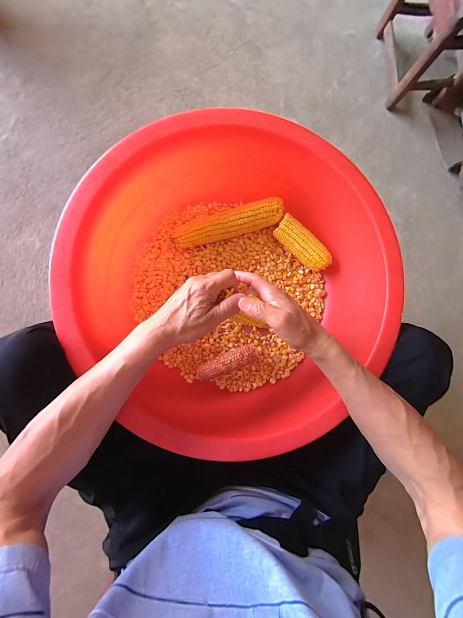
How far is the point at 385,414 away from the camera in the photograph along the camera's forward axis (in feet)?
0.90

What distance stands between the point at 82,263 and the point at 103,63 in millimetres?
955

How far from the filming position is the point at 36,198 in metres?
0.74

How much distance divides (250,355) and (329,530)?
0.998ft

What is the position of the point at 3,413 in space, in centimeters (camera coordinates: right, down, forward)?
(-26.3, 12.0, 25.5)

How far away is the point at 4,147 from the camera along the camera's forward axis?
29.03 inches

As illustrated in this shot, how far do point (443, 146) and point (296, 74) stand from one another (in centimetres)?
70.0

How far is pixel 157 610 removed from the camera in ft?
0.64

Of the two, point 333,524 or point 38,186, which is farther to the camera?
point 38,186

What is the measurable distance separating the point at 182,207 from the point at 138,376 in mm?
348

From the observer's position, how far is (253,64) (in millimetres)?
845

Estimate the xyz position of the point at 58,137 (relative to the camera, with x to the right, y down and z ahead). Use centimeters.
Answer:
(-59.1, -58.3, 75.6)

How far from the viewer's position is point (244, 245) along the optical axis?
45.9 cm

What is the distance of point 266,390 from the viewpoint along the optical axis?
1.415 ft

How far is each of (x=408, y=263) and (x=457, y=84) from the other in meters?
0.67

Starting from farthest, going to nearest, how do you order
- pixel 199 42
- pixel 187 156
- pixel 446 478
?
pixel 199 42
pixel 187 156
pixel 446 478

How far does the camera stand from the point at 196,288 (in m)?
0.29

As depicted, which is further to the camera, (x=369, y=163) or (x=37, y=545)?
(x=369, y=163)

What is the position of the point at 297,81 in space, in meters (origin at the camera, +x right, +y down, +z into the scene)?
(0.259, -0.886, 0.865)

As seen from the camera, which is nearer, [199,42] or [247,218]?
[247,218]

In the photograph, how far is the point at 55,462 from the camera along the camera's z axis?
23.2cm

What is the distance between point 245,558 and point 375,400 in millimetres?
230

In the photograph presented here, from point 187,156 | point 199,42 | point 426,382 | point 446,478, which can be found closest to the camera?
point 446,478
